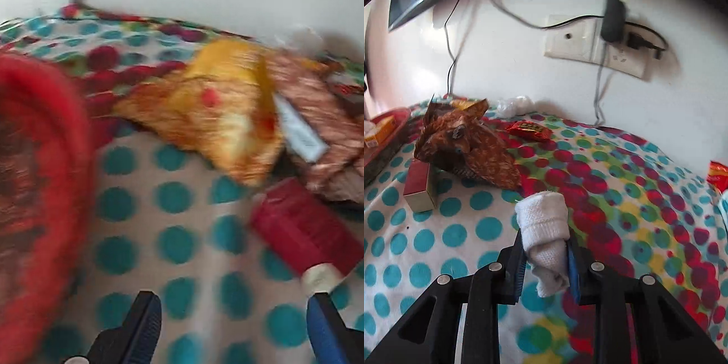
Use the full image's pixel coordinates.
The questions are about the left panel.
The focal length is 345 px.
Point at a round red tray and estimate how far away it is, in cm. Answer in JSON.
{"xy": [58, 133], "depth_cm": 22.4}
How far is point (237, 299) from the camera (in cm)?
16.6
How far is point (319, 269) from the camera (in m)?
0.170
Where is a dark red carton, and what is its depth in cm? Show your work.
Location: (306, 235)
Edges: (265, 193), (346, 275)
Span in pixels = sqrt((346 - 265)^2 + (275 - 193)^2) = 115 px
Real span ≈ 6.0 cm
Distance from the camera = focal length * real span / span in pixels = 345 * 6.0 / 115 = 18.0 cm
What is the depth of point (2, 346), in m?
0.111
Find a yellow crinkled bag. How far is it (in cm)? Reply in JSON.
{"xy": [222, 111], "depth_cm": 21.9}
